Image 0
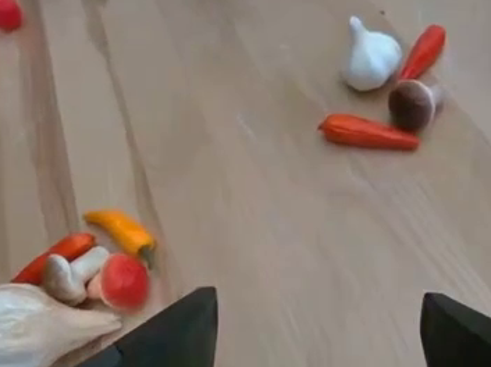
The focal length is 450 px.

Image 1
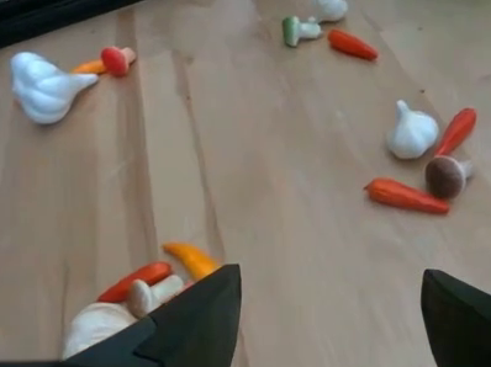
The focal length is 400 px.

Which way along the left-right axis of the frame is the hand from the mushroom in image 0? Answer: right
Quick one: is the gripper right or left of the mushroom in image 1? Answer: left
